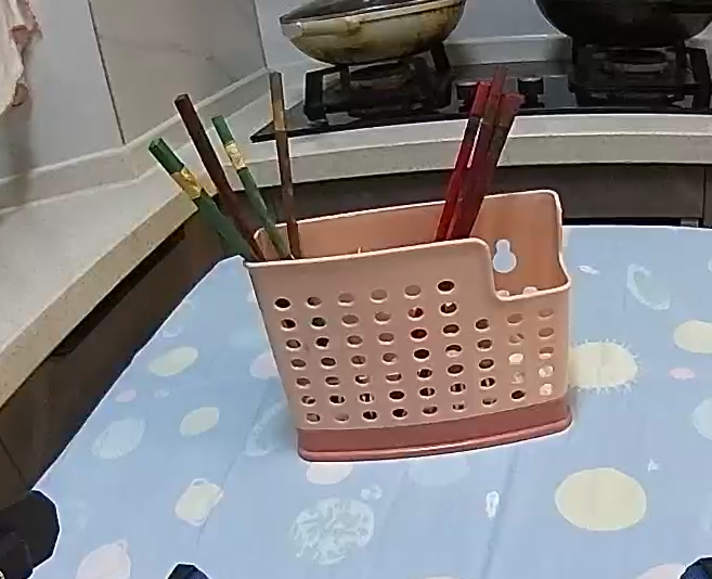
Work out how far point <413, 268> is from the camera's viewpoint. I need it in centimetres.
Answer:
34.1
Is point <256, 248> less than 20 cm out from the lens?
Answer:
Nope.
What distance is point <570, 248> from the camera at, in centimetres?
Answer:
61.1
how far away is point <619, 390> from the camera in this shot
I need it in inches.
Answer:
17.4
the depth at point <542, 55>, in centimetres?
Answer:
128.4
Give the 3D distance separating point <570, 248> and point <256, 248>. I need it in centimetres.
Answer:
33.9
